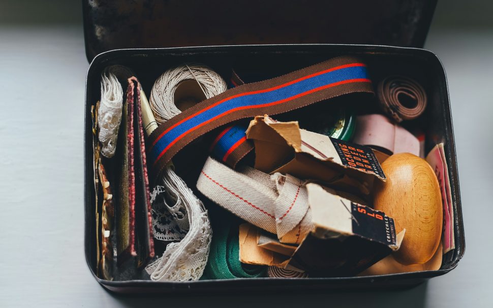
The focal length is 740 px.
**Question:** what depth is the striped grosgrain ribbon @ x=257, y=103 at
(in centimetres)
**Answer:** 43.5 centimetres or so.

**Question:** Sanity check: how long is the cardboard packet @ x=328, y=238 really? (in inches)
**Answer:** close to 3.5 inches

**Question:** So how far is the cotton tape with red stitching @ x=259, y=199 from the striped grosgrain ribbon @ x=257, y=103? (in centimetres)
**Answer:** Best guess: 5.9 centimetres.

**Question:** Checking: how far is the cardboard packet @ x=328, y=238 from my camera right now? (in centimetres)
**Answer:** 38.6 centimetres from the camera.

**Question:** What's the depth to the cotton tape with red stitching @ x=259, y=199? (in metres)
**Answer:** Around 0.414 metres.

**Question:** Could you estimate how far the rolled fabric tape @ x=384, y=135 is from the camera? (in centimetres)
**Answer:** 45.9 centimetres.

